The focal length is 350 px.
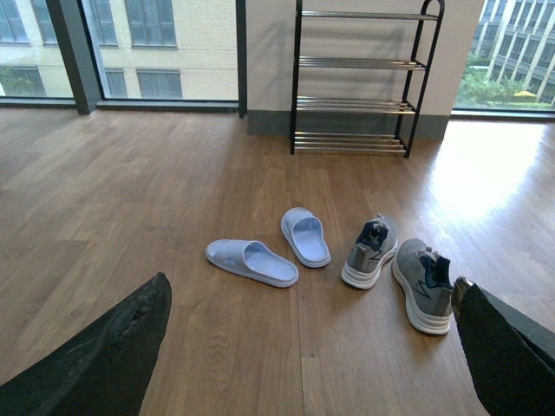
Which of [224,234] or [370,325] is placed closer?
[370,325]

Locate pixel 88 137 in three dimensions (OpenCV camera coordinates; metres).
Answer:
(-0.865, -0.346, 1.572)

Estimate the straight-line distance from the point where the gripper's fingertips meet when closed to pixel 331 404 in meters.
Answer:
0.559

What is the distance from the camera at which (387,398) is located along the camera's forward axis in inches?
22.86

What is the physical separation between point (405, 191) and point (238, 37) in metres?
1.107

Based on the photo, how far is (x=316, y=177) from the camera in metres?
1.268

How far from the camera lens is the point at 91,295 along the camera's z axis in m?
0.752

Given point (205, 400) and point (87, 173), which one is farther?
point (87, 173)

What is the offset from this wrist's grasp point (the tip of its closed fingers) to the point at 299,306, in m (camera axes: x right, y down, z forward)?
(0.040, 0.181, 0.647)

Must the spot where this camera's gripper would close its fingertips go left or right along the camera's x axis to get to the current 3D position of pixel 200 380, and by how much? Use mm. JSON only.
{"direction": "left", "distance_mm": 141}

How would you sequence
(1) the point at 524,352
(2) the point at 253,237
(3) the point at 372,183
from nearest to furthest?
1. (1) the point at 524,352
2. (2) the point at 253,237
3. (3) the point at 372,183

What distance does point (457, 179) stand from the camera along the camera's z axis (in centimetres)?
127.2

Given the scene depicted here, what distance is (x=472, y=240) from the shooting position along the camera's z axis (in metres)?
0.954

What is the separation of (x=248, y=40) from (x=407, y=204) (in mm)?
907

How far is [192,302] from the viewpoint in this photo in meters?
0.747

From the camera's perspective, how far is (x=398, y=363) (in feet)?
2.090

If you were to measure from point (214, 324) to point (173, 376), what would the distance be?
128mm

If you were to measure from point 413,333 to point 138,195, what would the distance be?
0.905m

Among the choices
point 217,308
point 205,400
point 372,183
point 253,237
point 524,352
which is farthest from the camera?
point 372,183

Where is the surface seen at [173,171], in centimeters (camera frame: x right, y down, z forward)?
(-38.8, -15.6, 128.8)

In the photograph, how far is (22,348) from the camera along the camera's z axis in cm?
63.5

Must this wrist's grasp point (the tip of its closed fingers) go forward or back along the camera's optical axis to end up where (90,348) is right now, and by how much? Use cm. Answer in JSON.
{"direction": "back", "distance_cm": 3.3}

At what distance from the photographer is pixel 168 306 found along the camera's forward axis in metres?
0.100

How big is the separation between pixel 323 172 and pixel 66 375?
4.173 feet

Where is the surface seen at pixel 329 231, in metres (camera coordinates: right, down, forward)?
(0.147, 0.054, 0.985)

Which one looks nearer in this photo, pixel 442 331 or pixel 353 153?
pixel 442 331

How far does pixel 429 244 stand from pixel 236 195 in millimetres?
605
